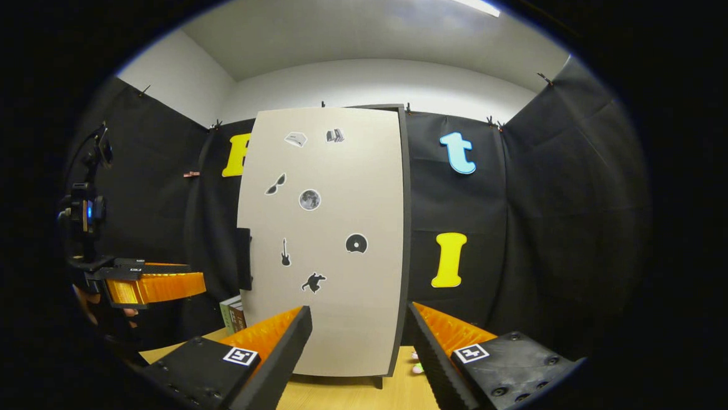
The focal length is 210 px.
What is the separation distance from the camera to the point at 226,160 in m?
0.883

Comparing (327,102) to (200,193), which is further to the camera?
(327,102)

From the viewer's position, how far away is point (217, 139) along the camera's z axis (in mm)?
936

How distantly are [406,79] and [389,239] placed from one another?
1373 mm

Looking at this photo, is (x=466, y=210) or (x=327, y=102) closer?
(x=466, y=210)

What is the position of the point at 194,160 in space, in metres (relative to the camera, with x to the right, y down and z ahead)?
(-1.030, -0.339, 0.866)

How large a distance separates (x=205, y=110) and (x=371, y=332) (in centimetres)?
180.0

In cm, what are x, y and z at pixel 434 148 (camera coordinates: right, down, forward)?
(37.5, -34.2, 97.0)

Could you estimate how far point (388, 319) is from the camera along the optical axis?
35.7cm

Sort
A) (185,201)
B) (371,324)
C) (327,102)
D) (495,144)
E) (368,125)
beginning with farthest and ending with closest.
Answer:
1. (327,102)
2. (495,144)
3. (185,201)
4. (368,125)
5. (371,324)

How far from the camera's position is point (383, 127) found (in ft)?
1.439

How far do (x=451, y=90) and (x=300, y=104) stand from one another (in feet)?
3.445

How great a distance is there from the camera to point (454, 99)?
3.581 ft

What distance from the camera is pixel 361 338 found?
34.4 cm

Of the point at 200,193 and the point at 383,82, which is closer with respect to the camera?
the point at 200,193

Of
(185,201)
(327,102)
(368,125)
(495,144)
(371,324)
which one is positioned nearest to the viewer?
(371,324)

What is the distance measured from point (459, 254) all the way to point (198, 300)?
141.2 cm

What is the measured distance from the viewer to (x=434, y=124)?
1023 millimetres

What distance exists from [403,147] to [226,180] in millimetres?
907

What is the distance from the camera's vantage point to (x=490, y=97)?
1078 mm

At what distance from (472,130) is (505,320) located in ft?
4.034

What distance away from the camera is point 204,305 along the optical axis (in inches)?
27.27

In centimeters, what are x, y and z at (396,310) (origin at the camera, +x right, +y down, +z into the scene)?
(7.1, 25.1, 36.1)
